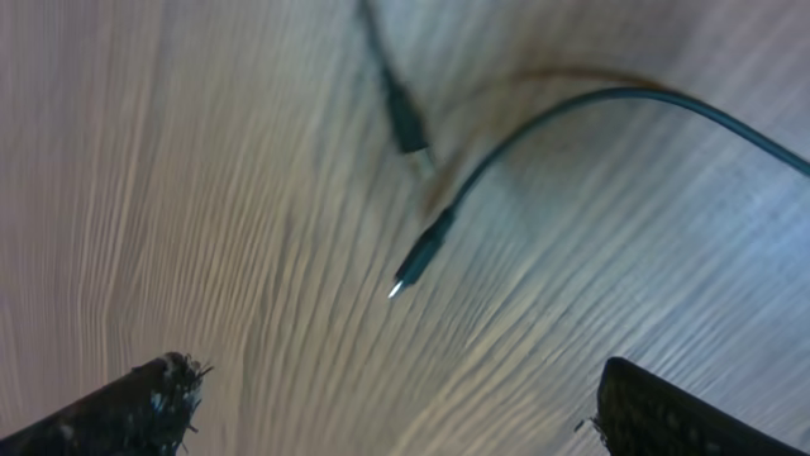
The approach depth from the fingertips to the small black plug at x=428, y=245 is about 11.5 cm.
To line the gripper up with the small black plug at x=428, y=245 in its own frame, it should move 1.3 cm right and 2.5 cm down.
